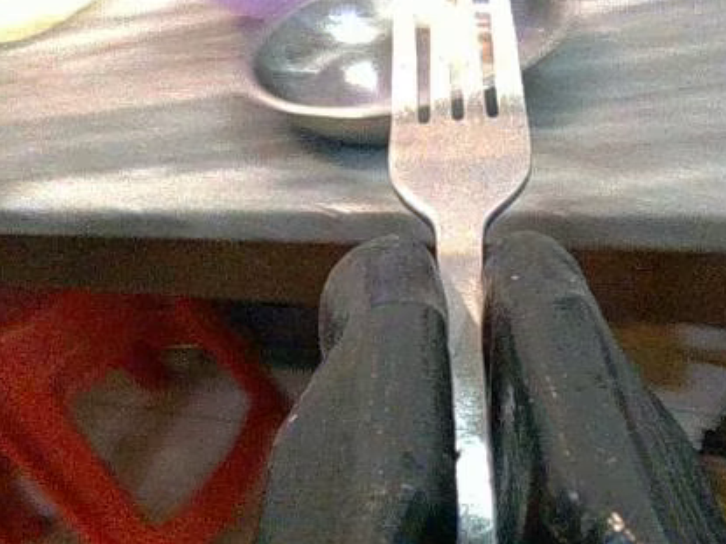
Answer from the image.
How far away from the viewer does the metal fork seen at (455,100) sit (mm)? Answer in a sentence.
The estimated depth of the metal fork seen at (455,100) from the camera is 127 millimetres.
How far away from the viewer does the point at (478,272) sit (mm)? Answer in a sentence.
The estimated depth of the point at (478,272) from the camera is 98 millimetres.
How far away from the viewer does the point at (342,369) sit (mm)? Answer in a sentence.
The estimated depth of the point at (342,369) from the camera is 69 millimetres.
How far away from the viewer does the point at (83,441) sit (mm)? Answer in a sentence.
The estimated depth of the point at (83,441) from the camera is 723 millimetres.
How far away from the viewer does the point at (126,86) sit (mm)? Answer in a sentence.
The estimated depth of the point at (126,86) from the camera is 364 millimetres.
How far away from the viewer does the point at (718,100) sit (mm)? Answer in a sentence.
The estimated depth of the point at (718,100) from the camera is 233 millimetres.
